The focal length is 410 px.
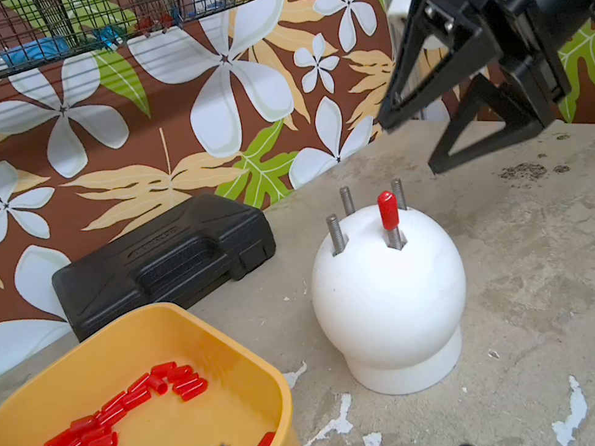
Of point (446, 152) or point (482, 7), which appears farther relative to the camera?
point (446, 152)

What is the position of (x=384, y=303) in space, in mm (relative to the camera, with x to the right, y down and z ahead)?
(57, 49, 260)

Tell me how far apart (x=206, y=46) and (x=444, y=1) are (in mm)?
479

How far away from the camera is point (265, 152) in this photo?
2.375 feet

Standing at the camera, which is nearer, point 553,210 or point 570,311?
point 570,311

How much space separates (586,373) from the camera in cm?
25.8

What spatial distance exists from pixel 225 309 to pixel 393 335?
258 millimetres

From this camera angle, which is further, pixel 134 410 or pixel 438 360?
pixel 134 410

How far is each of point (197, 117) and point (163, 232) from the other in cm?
18.5

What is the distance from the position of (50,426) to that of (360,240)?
0.994 feet

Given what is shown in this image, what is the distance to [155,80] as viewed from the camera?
2.004 feet

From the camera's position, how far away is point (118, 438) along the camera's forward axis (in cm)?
36.3

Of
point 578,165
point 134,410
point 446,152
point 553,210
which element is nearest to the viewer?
point 446,152

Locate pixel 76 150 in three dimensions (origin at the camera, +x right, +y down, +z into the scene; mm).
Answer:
(-280, -87, 574)

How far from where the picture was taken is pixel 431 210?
50.4 centimetres

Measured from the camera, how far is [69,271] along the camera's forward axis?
0.554 meters

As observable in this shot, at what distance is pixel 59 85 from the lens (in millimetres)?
553

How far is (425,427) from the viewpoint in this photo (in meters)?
0.271

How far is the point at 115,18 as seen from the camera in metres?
0.555

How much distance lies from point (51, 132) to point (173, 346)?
32.0 centimetres

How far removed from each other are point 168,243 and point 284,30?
1.306 feet

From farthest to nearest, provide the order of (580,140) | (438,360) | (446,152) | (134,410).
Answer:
(580,140), (134,410), (446,152), (438,360)

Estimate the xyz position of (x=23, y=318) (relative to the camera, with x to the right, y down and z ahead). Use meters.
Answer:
(-0.346, 0.117, 0.574)
